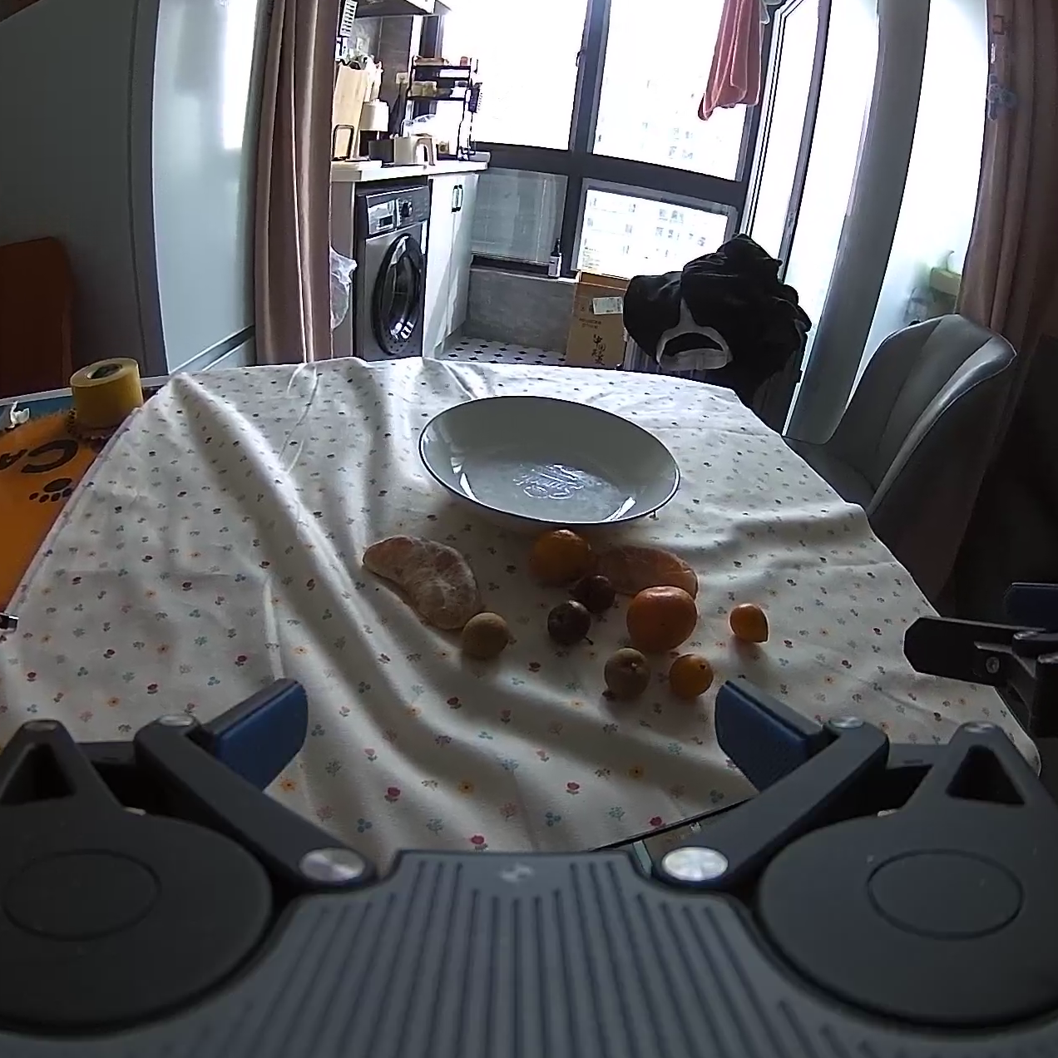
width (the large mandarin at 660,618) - 0.05 metres.
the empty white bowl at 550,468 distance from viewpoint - 0.53 metres.
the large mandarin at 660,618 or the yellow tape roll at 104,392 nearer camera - The large mandarin.
